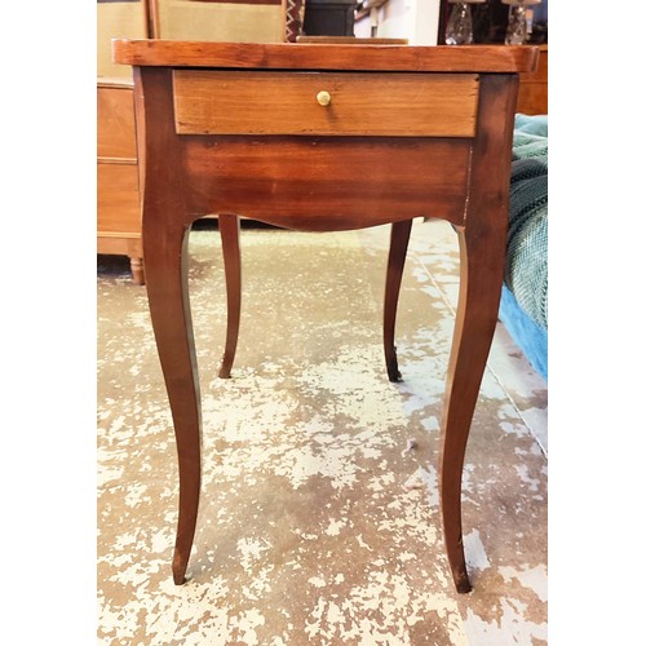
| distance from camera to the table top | 1055 mm |
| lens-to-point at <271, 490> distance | 1505 mm |
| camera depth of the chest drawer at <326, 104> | 1075 mm |
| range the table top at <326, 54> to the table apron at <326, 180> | 151 mm |
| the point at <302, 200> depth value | 1128 mm |
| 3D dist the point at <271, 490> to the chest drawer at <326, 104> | 697 mm |
